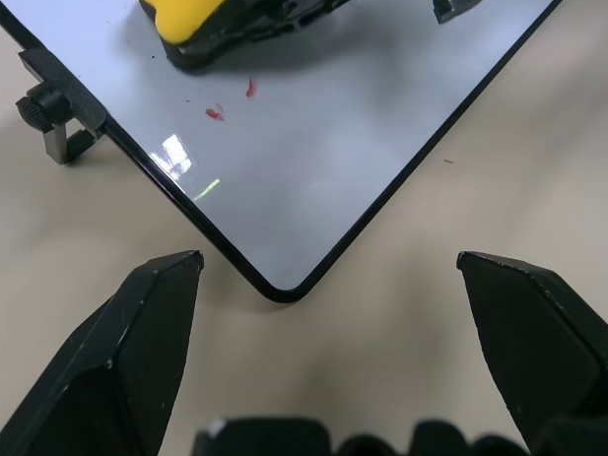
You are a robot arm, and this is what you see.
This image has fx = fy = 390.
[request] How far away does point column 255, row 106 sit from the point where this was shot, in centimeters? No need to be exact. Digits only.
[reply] 14
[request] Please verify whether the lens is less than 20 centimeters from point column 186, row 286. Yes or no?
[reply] Yes
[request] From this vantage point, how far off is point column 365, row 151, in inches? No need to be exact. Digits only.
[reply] 6
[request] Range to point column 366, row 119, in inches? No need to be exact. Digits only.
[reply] 6
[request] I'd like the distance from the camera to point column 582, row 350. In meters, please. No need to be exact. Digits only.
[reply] 0.06
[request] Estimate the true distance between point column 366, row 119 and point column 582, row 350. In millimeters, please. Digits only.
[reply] 117
